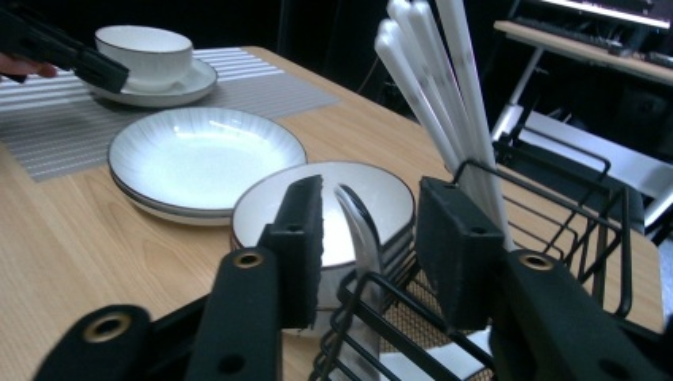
Could you check which is nearer to the camera, the spot at <491, 29> or the spot at <62, 307>? Tell me briefly. The spot at <62, 307> is in front.
Give me the range from the camera to the spot at <69, 24>. In centimeters, please. Tell me briefly. Looks like 110.0 centimetres.
Check whether the spot at <642, 297> lies at a greater depth than the spot at <119, 227>. Yes or no? yes
How much greater is the camera distance to the spot at <518, 45> than to the spot at <427, 119> in centimeters? Tell me briefly. By about 149.2 centimetres.
Estimate how far the spot at <427, 119> lies from the spot at <119, 227> in the physical scene. In centimeters, please. Tell me briefly. Looks like 26.1 centimetres.
